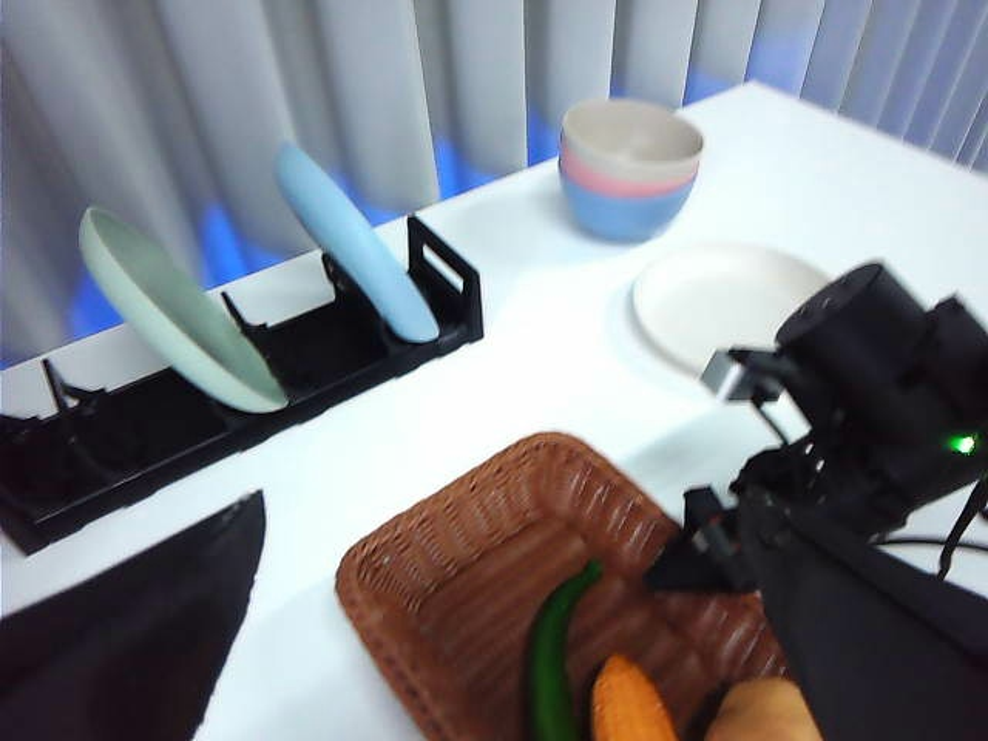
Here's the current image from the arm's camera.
the potato sideways correction (centimeters): right 13.0
the corn vertical misalignment, end effector frame (centimeters): down 23.1
L/R of the corn w.r.t. gripper: right
the green cucumber horizontal offset from tool tip (centimeters): right 2.9
left-right and up-down from the gripper axis to the basket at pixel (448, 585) (centimeters): left 3.9; down 23.2
